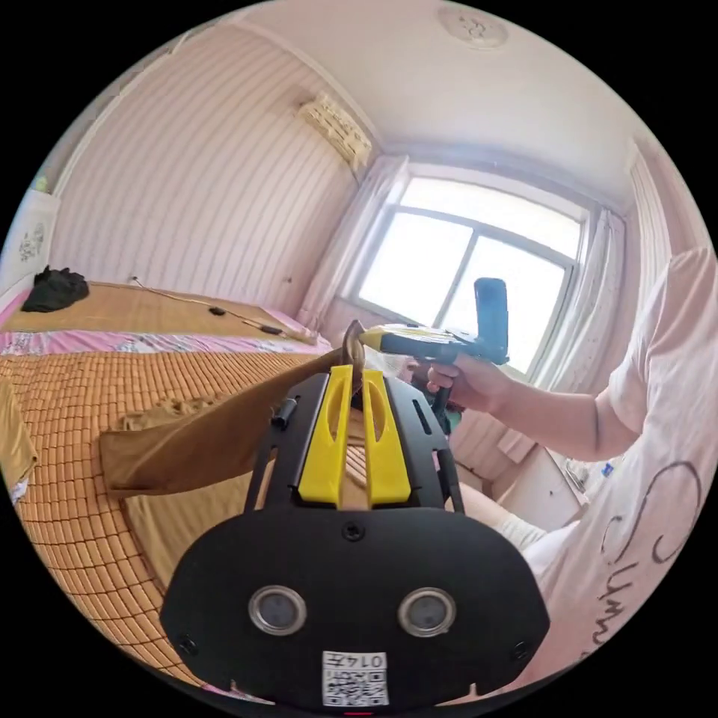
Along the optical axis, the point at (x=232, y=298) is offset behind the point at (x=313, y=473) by 157 centimetres.
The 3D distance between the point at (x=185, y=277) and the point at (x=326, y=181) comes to 165 centimetres.
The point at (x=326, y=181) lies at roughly 166 centimetres from the camera.
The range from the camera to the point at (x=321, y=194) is 172 centimetres.
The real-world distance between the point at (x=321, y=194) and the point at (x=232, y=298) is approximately 138 centimetres.
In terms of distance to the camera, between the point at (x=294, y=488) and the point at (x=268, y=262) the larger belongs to the point at (x=268, y=262).
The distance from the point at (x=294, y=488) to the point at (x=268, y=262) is 216 centimetres.
